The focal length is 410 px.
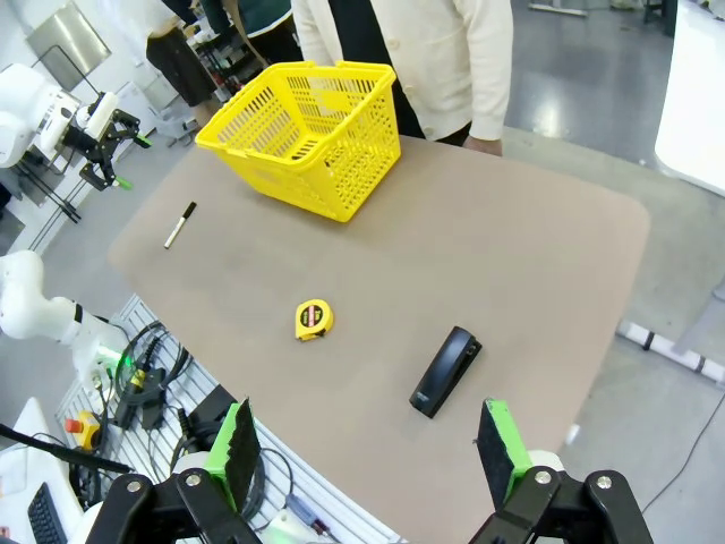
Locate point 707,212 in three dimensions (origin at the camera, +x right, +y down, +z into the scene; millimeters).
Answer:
(1542, -312, 1354)

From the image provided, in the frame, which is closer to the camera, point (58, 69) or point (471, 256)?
point (471, 256)

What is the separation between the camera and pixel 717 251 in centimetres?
125.9

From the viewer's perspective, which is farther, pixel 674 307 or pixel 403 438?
pixel 674 307

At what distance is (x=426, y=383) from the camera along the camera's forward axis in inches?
19.28

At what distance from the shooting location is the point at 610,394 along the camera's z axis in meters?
1.213

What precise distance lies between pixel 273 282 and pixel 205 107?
2.107 m

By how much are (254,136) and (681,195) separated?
1.800 metres

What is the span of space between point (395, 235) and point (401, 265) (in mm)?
64

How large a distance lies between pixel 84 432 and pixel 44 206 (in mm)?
3781

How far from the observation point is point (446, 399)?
510 millimetres

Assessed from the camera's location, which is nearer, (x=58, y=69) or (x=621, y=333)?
(x=621, y=333)

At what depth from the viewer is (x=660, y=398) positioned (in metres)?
1.126

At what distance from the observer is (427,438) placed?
19.41 inches

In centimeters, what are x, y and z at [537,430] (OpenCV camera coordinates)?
(21.3, 18.0, 44.8)

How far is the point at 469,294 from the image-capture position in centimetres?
57.8

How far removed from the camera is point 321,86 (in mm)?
761

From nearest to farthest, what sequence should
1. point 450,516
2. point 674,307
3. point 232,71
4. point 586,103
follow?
point 450,516 < point 674,307 < point 586,103 < point 232,71

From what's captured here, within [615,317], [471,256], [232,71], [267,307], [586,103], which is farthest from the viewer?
[232,71]

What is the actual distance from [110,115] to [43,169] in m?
3.938

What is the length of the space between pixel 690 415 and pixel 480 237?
46.12 inches

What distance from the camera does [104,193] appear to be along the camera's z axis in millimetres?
3468

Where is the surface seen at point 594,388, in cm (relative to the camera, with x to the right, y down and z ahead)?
(80.8, 36.9, 124.8)
